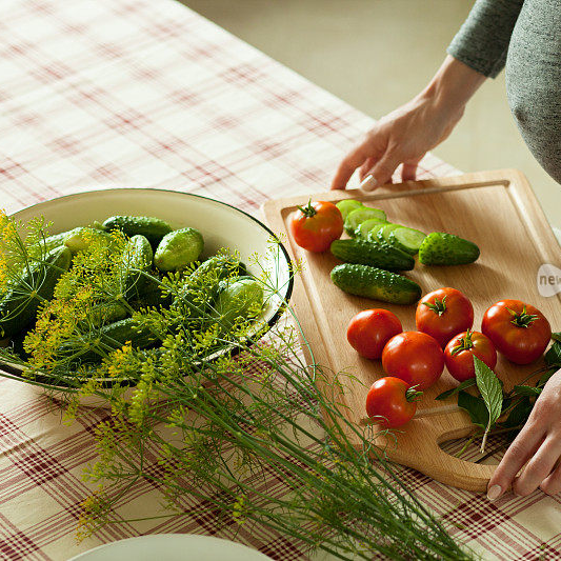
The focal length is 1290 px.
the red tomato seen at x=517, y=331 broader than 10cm No
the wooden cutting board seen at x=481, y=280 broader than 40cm No
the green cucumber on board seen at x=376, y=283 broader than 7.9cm No
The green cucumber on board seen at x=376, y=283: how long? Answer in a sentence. The estimated length of the green cucumber on board seen at x=376, y=283 is 9cm.
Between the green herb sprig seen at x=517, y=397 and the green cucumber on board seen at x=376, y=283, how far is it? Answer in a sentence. The green cucumber on board seen at x=376, y=283 and the green herb sprig seen at x=517, y=397 are 20cm apart.
